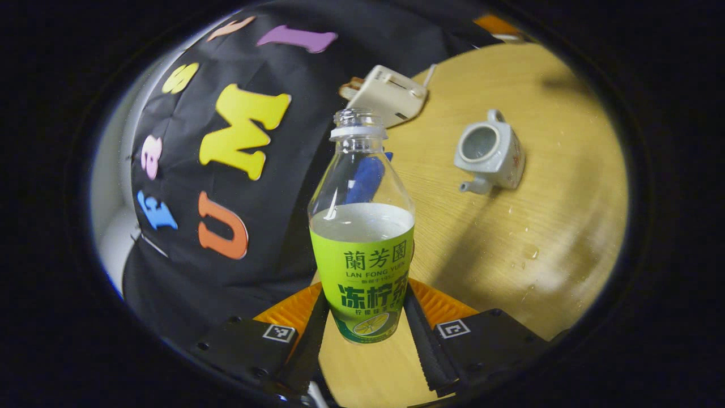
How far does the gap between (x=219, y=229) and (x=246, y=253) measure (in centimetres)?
16.8

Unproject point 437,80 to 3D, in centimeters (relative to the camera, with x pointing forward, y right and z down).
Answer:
(34.2, 20.5, -39.4)

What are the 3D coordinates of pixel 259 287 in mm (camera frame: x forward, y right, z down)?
(707, -508, 444)

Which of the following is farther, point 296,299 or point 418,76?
point 418,76

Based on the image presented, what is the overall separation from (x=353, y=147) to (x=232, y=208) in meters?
0.690

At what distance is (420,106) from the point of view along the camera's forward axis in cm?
34.4

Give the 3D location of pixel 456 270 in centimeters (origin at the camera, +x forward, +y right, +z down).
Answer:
(17.5, 10.8, 8.0)

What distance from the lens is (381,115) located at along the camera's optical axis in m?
0.416

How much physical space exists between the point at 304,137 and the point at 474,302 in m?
0.610

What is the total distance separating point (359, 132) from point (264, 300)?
0.949 metres

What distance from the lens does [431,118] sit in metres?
0.328

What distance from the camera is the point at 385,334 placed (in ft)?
0.362

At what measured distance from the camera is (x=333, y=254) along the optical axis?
0.084m

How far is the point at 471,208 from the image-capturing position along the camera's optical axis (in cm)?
18.7

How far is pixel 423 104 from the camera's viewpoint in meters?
0.375

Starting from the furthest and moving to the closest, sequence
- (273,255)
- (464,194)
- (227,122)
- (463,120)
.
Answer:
(273,255), (227,122), (463,120), (464,194)

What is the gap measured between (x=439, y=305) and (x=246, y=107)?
72.1 centimetres

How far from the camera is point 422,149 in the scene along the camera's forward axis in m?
0.325

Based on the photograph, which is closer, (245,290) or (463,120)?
(463,120)

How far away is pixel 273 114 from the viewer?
465 millimetres

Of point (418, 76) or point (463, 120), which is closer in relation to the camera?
point (463, 120)

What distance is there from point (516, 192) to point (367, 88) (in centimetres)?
35.3

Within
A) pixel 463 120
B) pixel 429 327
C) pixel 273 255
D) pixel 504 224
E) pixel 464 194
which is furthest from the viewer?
pixel 273 255
